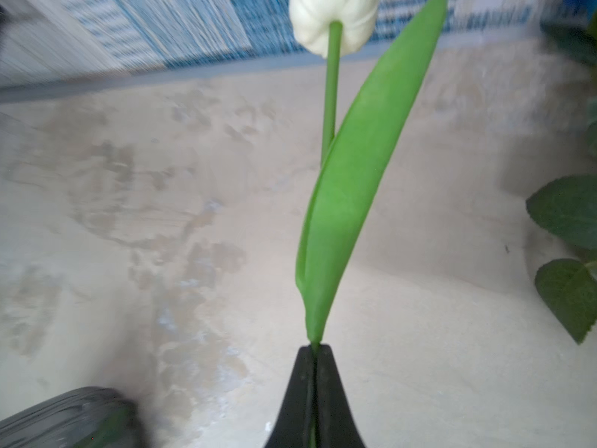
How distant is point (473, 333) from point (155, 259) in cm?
27.0

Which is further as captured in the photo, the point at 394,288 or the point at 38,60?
the point at 38,60

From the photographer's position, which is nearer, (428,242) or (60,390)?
(428,242)

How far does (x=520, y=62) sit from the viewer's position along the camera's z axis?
18.6 cm

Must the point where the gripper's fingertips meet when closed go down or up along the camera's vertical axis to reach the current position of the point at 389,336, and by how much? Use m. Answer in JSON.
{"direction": "down", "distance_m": 0.024}

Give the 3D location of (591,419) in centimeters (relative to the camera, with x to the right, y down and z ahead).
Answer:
(16.3, 10.1, 13.0)

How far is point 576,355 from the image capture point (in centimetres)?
13.8

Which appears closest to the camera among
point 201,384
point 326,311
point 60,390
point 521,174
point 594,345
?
point 326,311

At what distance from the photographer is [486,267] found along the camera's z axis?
6.39 inches

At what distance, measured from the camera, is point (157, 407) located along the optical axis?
0.22 meters

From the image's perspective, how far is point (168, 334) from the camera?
229 millimetres

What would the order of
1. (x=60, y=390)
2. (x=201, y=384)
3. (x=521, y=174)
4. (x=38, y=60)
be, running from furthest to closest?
(x=38, y=60), (x=60, y=390), (x=201, y=384), (x=521, y=174)

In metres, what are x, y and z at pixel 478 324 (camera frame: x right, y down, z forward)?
(0.117, 0.061, 0.157)

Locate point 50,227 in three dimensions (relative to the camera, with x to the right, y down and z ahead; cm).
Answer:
(-28.8, 0.4, 31.4)

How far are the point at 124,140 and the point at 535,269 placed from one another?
40.9 cm

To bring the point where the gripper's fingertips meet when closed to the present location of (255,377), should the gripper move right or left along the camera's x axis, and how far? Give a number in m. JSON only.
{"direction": "left", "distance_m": 0.037}

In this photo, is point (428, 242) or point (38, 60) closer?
point (428, 242)

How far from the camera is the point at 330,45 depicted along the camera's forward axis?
0.319 feet

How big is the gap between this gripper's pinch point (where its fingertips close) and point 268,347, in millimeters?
114

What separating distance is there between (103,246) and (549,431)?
1.266ft

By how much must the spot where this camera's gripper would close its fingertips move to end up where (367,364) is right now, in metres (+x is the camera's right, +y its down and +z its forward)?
(0.043, 0.042, 0.078)

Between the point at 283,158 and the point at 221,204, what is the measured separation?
0.236 ft

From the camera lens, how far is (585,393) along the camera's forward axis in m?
0.13

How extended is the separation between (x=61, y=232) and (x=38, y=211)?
0.06m

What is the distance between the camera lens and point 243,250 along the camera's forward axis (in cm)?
22.5

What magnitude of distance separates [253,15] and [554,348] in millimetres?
358

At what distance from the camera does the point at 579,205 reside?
118 mm
